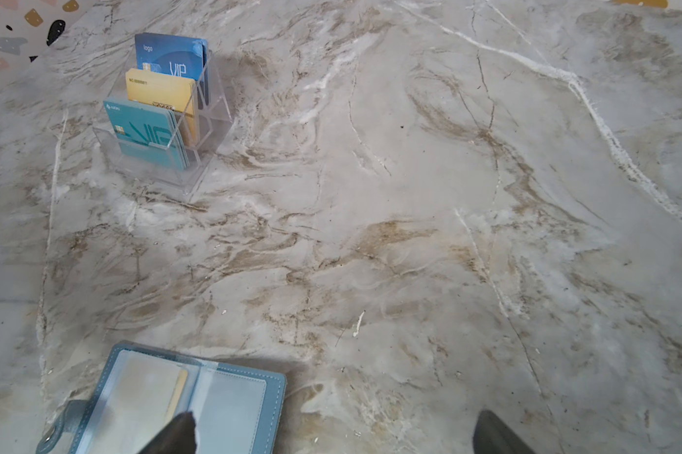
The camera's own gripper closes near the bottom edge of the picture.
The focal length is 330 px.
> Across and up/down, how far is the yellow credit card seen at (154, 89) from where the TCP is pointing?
Left 17.8 centimetres; up 7.0 centimetres.
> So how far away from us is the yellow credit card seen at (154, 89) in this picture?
31.9 centimetres.
